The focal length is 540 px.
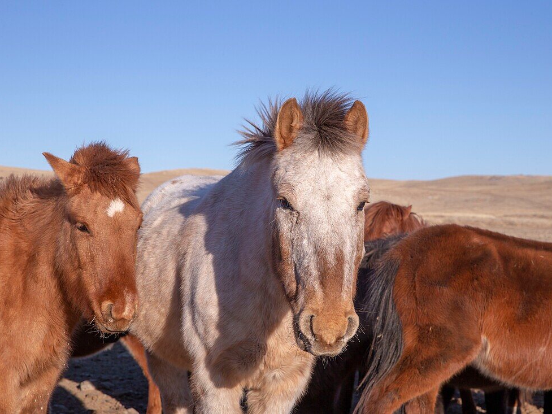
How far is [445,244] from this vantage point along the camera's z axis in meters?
4.38

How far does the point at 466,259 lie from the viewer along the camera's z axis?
167 inches

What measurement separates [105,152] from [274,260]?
1.64 metres

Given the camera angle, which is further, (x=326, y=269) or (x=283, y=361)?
(x=283, y=361)

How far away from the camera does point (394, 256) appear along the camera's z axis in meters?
4.46

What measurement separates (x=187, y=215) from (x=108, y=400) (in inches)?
120

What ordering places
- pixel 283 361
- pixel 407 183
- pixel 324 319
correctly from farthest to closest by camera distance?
pixel 407 183
pixel 283 361
pixel 324 319

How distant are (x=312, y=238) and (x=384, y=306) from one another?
1.75 metres

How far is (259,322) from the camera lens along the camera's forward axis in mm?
3441

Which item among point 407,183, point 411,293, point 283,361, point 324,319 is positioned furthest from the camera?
point 407,183

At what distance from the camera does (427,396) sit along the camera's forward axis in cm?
404

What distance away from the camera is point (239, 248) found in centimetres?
364

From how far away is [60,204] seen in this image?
155 inches

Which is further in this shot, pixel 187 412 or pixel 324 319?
pixel 187 412

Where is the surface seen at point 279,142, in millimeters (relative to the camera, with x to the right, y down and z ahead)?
(20, -378, 3184)

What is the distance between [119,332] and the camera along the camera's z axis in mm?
3586

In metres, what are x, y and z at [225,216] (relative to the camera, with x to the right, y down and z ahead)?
(-0.36, 0.07, 3.91)

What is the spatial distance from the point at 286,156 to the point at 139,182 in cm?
148

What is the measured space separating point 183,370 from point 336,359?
128cm

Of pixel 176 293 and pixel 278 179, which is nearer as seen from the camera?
pixel 278 179

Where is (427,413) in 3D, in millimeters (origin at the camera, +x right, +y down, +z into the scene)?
(1139, 1550, 4042)

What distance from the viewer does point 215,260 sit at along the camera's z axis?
370cm

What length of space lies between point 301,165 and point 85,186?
5.28ft
